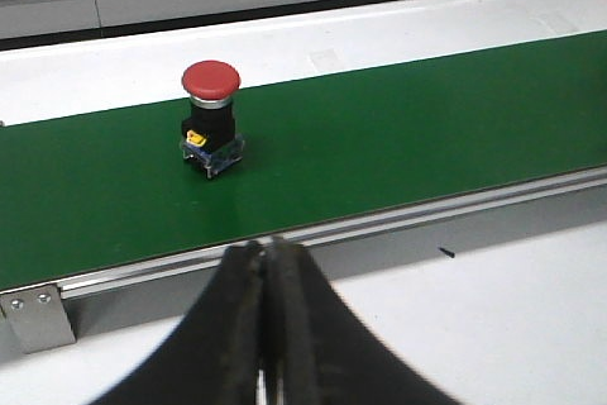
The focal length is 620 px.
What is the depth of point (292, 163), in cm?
44.6
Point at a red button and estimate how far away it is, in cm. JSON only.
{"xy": [210, 81], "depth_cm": 38.8}
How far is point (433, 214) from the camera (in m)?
0.430
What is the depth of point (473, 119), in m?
0.481
